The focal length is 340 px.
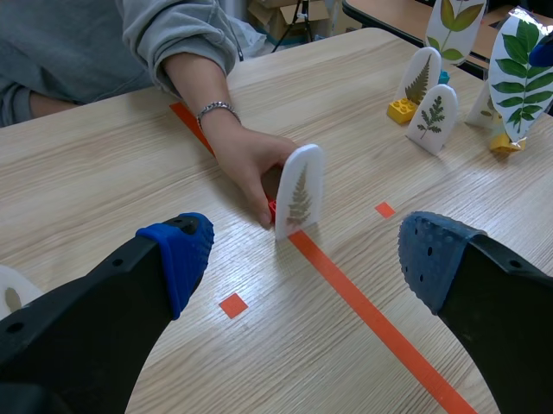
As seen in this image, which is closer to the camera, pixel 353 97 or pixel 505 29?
pixel 505 29

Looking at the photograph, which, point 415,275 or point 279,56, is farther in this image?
point 279,56

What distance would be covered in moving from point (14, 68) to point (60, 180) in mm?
381

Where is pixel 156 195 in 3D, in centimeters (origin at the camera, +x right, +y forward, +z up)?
(-14.6, 40.2, 2.3)

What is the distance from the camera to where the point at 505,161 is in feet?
1.64

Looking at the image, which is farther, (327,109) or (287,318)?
(327,109)

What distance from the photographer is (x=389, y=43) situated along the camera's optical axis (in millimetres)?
725

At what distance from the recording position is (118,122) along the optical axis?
48.1cm

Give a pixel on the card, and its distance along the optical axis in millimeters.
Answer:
(300, 189), 335 millimeters

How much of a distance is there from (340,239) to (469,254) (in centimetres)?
29.5

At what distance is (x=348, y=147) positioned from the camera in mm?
491

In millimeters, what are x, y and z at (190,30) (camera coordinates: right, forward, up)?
(-110, 416, 228)

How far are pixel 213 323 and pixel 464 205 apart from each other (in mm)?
342

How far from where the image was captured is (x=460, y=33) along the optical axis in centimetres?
50.7

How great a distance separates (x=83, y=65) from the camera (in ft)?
2.06

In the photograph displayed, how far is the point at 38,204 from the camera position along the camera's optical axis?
37.8 centimetres

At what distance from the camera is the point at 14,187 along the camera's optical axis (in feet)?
1.28

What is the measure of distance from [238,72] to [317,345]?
1.590 ft
